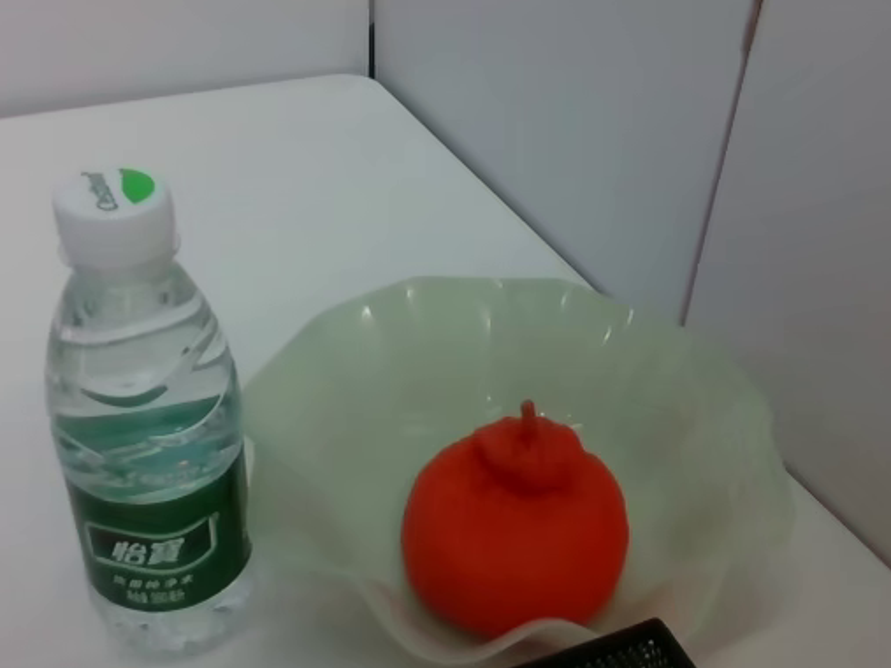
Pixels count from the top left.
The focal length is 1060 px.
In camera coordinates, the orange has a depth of 38.6 centimeters.
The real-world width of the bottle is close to 5.9 centimeters.
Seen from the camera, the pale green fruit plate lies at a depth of 47.1 centimeters.
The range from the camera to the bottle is 32.7 centimeters.
